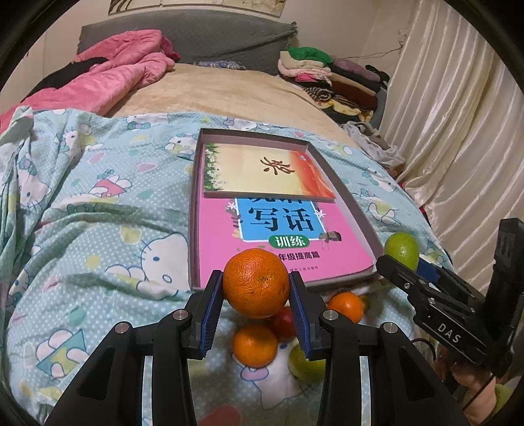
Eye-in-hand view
With the camera looking straight north, which compass direction, east or west, leads from the green fruit at 401,246 toward the orange at 255,280?
Answer:
West
From the camera's view, the space between the green fruit at 401,246 and the orange at 255,280 lies on which side of the orange at 255,280, left or right?
Answer:
Right
In a depth image where larger numbers mean farther from the camera, which would have the smaller value, the green fruit at 401,246 or the orange at 255,280?
Answer:
The orange
